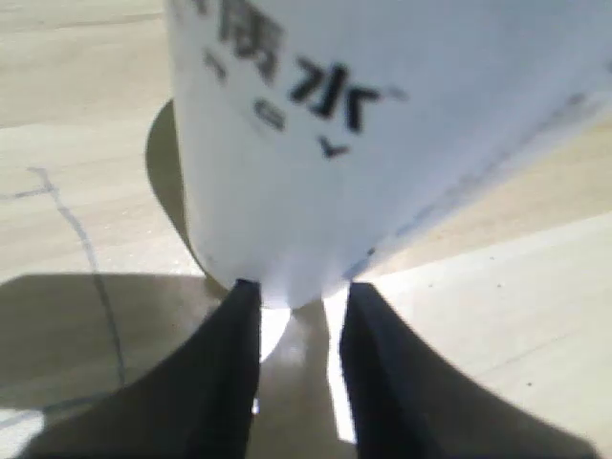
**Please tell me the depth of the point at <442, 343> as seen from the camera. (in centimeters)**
16.5 cm

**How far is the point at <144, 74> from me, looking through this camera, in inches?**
6.9 in

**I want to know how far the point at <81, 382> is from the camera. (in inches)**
5.5 in

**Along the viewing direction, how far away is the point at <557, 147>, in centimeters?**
20.4 cm

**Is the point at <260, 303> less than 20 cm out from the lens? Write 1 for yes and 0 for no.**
1

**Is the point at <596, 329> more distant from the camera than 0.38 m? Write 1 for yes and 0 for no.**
0

